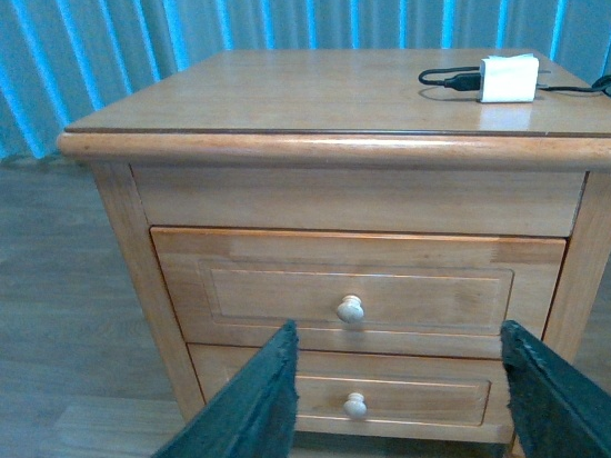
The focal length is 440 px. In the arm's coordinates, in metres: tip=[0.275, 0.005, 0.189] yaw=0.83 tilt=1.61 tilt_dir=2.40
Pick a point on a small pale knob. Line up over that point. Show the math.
Small pale knob: at (351, 309)
Where the gripper would land: below the picture
Offset right in the picture: about -0.021 m
Offset up in the picture: about 0.256 m
Picture right, in the arm's axes = (cos(yaw), sin(yaw)) = (cos(0.83), sin(0.83)) = (0.675, 0.738)
Picture up, in the arm's axes = (-sin(yaw), cos(yaw)) = (-0.738, 0.675)
Move = offset right * picture right + offset up * picture up = -0.021 * (0.675, 0.738) + 0.256 * (-0.738, 0.675) = (-0.203, 0.157) m
Goal = tip + move = (0.275, 0.005) + (-0.203, 0.157) = (0.072, 0.162) m
Length of the move = sqrt((-0.203)^2 + 0.157^2) = 0.257 m
Lined up before moving (within 0.02 m)? 0.257 >= 0.02, so no
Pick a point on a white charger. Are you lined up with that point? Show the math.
White charger: at (509, 78)
Where the gripper would land: below the picture
Offset right in the picture: about 0.127 m
Offset up in the picture: about 0.330 m
Picture right, in the arm's axes = (cos(yaw), sin(yaw)) = (cos(0.83), sin(0.83)) = (0.675, 0.738)
Picture up, in the arm's axes = (-sin(yaw), cos(yaw)) = (-0.738, 0.675)
Move = offset right * picture right + offset up * picture up = 0.127 * (0.675, 0.738) + 0.330 * (-0.738, 0.675) = (-0.158, 0.316) m
Goal = tip + move = (0.275, 0.005) + (-0.158, 0.316) = (0.117, 0.321) m
Length of the move = sqrt((-0.158)^2 + 0.316^2) = 0.353 m
Lined up (within 0.02 m)? 0.353 >= 0.02, so no
